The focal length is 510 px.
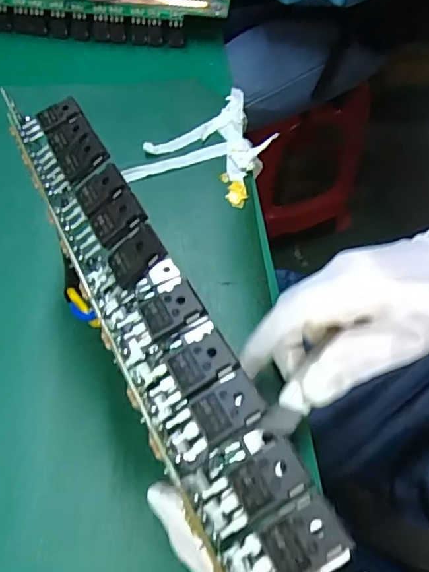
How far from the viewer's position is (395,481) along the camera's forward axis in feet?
1.270

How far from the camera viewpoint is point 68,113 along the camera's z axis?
0.775 ft

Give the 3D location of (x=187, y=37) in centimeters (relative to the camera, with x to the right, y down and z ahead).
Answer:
(-2.8, -26.3, 51.7)

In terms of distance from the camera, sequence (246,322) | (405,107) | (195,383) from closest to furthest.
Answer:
(195,383) → (246,322) → (405,107)

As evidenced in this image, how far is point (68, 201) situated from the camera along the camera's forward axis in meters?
0.213

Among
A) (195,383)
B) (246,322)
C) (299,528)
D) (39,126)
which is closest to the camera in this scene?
(299,528)

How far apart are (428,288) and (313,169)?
1.240m

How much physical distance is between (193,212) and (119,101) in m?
0.157

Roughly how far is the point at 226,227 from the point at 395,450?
212 mm

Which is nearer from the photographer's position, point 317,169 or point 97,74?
point 97,74

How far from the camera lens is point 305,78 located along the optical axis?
0.832 m

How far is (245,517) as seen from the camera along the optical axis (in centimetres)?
14.4

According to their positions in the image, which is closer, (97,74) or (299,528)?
(299,528)

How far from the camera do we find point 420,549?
0.335 metres

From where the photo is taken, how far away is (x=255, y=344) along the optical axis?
0.274 m

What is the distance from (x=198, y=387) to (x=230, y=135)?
0.318 m

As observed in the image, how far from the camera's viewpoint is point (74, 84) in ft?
1.519

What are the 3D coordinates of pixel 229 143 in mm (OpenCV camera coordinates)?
(13, -123, 427)

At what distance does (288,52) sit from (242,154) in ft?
1.508

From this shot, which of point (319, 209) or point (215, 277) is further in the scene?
point (319, 209)

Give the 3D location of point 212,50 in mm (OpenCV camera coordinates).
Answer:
(-3, -255, 530)

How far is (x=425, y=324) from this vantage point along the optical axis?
26.7 cm
